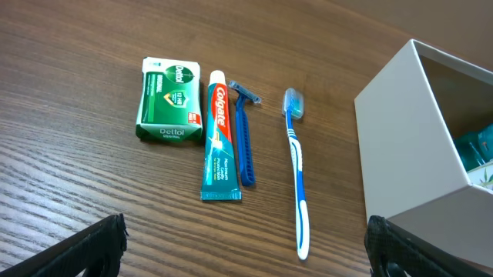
[request] One statement says the box at [424, 103] is right of the image centre; another says it is left. Which should be rejected, the second or the first?
[reply] the second
[request] Tapping the box at [424, 103] on its left edge sends it which way, away from the centre or toward the centre of the image?
[reply] away from the centre
[request] Which edge of the photo, left or right, is the green-and-white Dettol soap pack nearer to?
[reply] left
